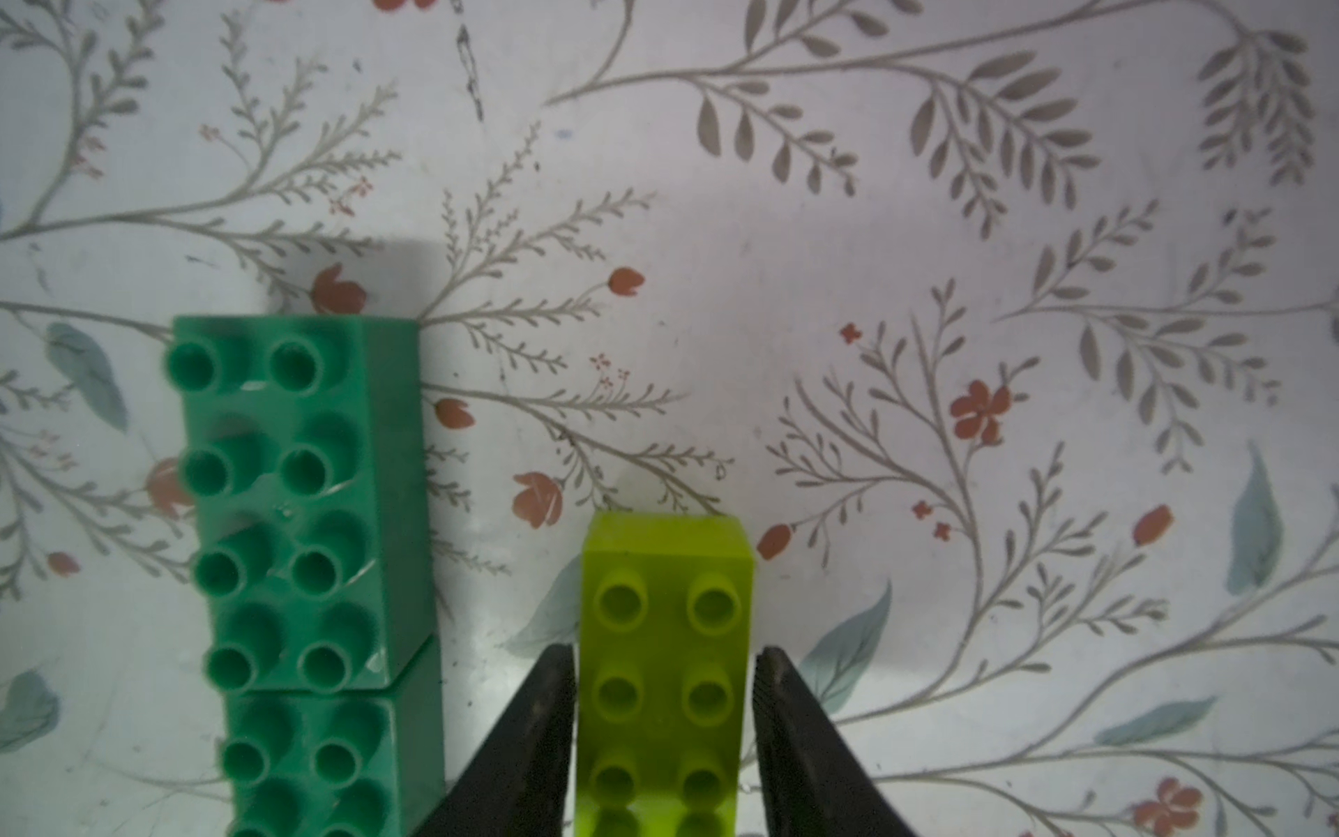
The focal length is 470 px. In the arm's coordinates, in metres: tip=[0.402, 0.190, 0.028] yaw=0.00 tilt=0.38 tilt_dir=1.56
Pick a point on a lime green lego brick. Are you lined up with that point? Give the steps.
Lime green lego brick: at (666, 573)
Going straight down, the gripper lands at: (667, 676)
Offset right in the image ≈ 0.000 m
Offset up in the image ≈ 0.025 m
Image right, in the arm's axes = (cos(yaw), sin(yaw)) = (cos(0.00), sin(0.00)) = (1.000, 0.000)
Image up, in the arm's axes = (-sin(yaw), cos(yaw)) = (0.000, 1.000)
Move = offset right × image right + offset up × image up = 0.000 × (1.000, 0.000) + 0.025 × (0.000, 1.000) = (0.000, 0.025) m
New position = tip + move = (0.402, 0.190) + (0.000, 0.025) = (0.402, 0.215) m
Length of the move = √(0.000² + 0.025²) = 0.025 m
Lined up (within 0.02 m)? 0.025 ≥ 0.02, so no
